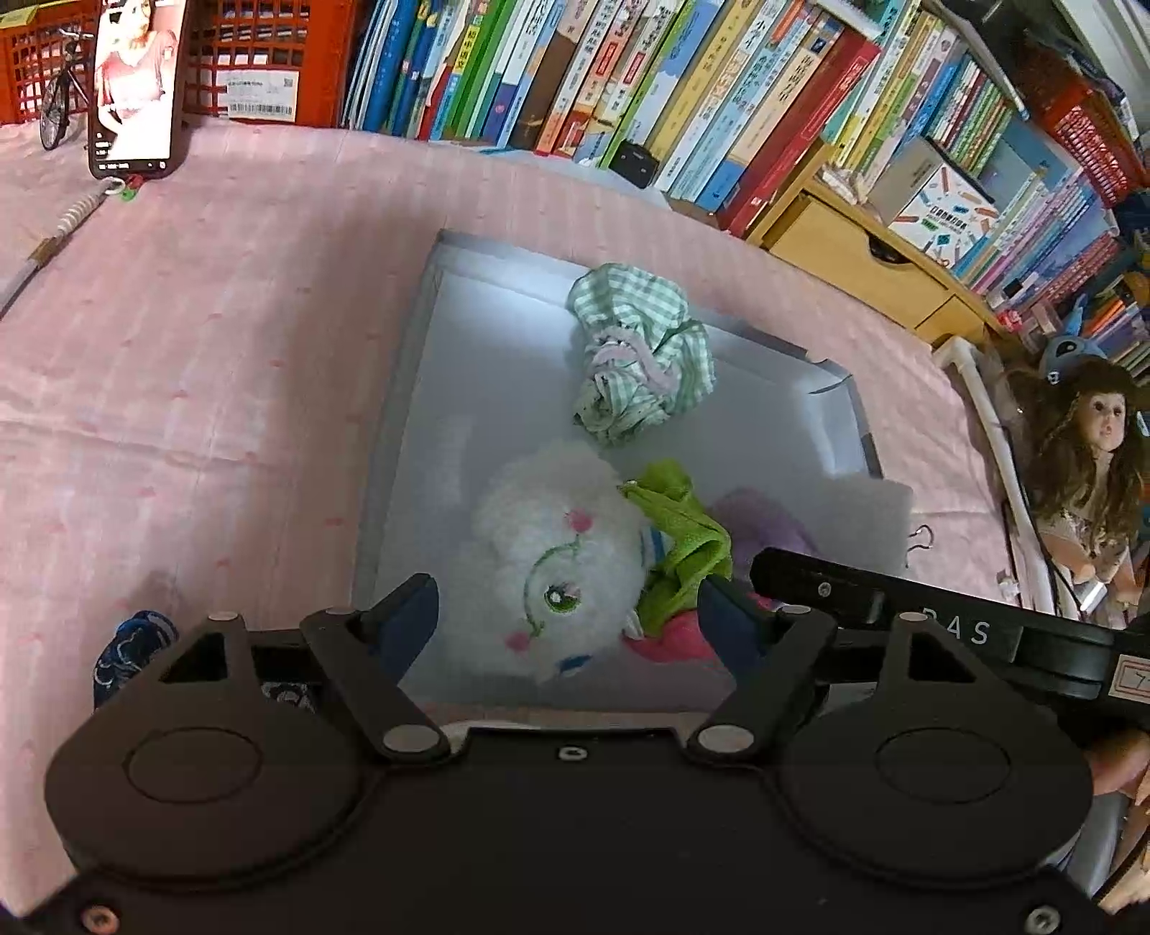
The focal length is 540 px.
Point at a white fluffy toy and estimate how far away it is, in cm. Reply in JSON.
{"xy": [545, 585], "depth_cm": 16.9}
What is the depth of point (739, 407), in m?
0.322
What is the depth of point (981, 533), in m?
0.394
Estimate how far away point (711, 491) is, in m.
0.282
